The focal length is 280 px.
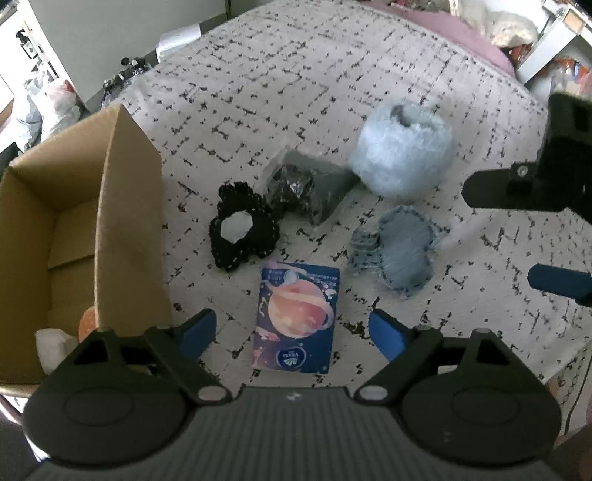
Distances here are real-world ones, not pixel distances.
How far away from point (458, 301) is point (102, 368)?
9.04 inches

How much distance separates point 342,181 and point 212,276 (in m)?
0.13

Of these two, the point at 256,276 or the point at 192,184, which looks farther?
the point at 192,184

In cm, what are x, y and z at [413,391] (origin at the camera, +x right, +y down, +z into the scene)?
(3.0, 3.6, 5.7)

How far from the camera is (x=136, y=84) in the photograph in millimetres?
291

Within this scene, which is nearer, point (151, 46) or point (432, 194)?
point (432, 194)

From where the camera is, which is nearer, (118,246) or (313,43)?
(118,246)

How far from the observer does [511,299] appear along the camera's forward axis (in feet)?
0.62

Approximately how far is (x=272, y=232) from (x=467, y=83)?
0.38m

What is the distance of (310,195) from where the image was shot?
200 millimetres

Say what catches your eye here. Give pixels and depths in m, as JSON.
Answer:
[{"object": "fluffy pale blue ball", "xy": [405, 153], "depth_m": 0.177}, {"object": "open cardboard box", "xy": [118, 207], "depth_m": 0.143}, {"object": "black scrunchie", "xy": [242, 229], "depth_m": 0.205}]

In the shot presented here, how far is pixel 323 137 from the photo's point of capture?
0.26 meters

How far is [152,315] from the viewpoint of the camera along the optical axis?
154mm

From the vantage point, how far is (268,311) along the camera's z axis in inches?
6.85

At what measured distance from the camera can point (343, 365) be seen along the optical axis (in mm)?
182

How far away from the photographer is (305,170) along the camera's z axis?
0.685 feet

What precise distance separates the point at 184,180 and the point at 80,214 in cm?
12.4

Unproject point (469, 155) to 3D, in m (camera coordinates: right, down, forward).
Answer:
(0.196, -0.102, 0.248)
